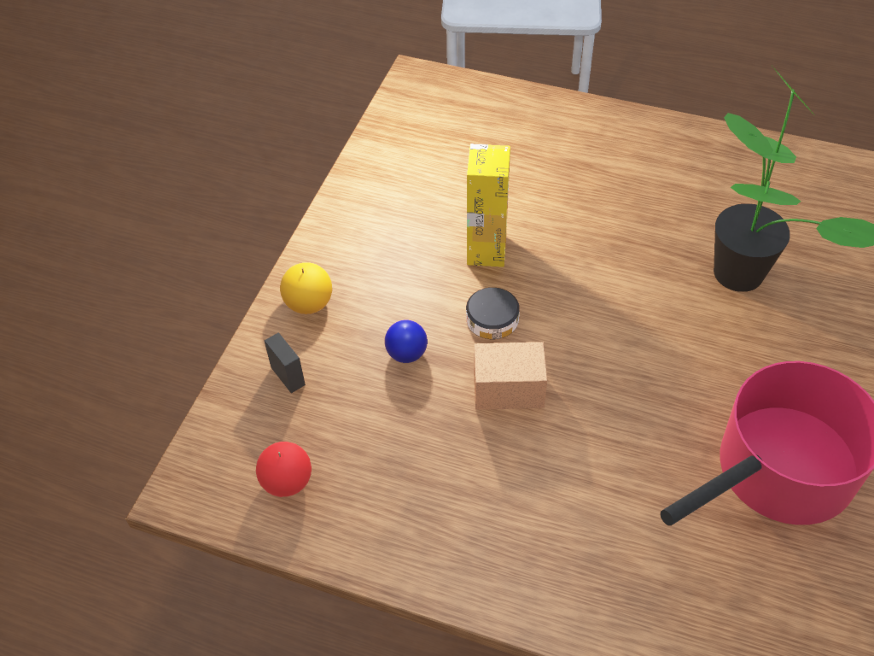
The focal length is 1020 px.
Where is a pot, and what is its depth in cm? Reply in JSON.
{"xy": [795, 441], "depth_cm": 149.0}
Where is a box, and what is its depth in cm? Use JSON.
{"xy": [284, 362], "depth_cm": 151.3}
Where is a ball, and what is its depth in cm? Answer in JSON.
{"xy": [405, 341], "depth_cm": 154.7}
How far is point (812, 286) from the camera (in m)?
1.673
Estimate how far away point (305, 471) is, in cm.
142.5
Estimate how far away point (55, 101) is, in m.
3.339
